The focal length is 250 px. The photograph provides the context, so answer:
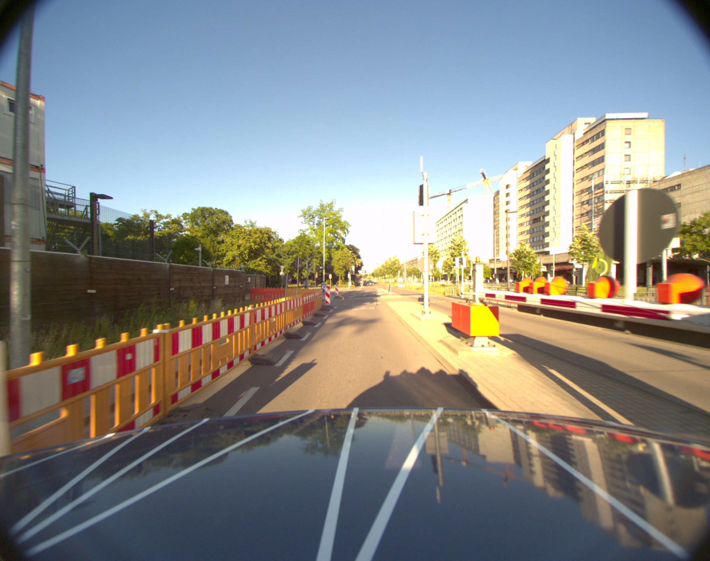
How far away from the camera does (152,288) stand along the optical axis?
7713mm

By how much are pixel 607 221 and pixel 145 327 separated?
76337 mm

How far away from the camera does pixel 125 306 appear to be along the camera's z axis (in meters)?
6.80

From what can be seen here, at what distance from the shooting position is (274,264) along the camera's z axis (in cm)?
4573

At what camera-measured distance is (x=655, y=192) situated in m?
50.5

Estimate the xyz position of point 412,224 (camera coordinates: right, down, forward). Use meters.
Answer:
(2.08, -2.19, 9.23)

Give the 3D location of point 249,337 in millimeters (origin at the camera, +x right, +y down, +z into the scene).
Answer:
(-2073, 1059, 4833)

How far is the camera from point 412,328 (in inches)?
305

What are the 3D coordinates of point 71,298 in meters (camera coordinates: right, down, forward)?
(-6.30, 0.33, 5.52)

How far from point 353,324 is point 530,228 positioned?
87.4m

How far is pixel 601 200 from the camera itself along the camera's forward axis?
177 ft

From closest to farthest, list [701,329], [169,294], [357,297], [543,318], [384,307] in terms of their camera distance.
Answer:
[701,329] → [543,318] → [169,294] → [384,307] → [357,297]

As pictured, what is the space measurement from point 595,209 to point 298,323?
7263cm

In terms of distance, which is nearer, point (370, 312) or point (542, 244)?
point (370, 312)

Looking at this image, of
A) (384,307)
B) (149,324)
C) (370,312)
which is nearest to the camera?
(149,324)

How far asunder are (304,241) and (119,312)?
4822 cm

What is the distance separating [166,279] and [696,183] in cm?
7800

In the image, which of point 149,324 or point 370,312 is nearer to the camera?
point 149,324

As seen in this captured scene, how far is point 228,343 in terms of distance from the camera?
3.95 meters

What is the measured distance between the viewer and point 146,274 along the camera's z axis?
24.7ft

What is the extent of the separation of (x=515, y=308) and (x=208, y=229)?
281 feet

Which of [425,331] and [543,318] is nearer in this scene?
[543,318]

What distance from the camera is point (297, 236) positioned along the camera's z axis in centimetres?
5855
